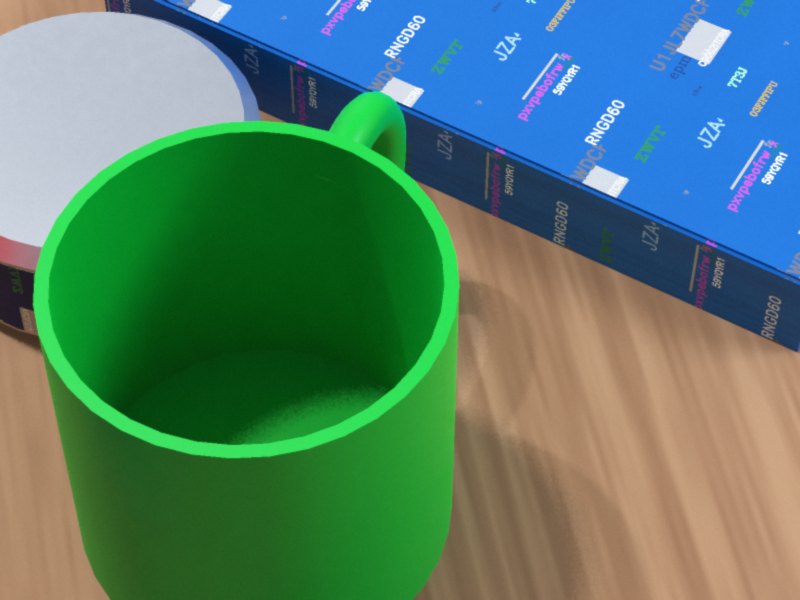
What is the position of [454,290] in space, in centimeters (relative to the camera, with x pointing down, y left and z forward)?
(-0.2, -1.1, 46.3)

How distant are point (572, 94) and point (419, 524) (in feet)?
0.440

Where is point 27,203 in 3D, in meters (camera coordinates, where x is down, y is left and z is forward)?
(-0.023, 0.088, 0.540)

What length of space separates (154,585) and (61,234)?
0.078 meters

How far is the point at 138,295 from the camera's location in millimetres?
517

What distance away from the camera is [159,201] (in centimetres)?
49.8

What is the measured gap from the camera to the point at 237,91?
56.2 centimetres

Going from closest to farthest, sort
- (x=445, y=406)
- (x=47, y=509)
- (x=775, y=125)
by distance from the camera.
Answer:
(x=445, y=406), (x=47, y=509), (x=775, y=125)

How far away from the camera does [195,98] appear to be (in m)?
0.561

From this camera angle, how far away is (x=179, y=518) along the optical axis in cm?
46.1

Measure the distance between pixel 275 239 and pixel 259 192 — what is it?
1.7 cm

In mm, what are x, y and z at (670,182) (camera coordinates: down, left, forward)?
(-29, -66, 556)

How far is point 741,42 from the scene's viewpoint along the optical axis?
0.585 meters

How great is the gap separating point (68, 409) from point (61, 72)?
0.441 feet

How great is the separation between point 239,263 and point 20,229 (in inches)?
2.12

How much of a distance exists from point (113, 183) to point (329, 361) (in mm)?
89

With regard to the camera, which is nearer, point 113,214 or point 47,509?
point 113,214

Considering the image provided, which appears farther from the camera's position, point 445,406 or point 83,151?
point 83,151

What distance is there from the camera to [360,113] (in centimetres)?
50.6

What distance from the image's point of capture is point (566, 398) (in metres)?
0.549

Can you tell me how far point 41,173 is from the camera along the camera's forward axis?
54.6 centimetres

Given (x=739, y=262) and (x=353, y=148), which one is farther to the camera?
(x=739, y=262)

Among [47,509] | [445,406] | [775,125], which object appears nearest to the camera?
[445,406]
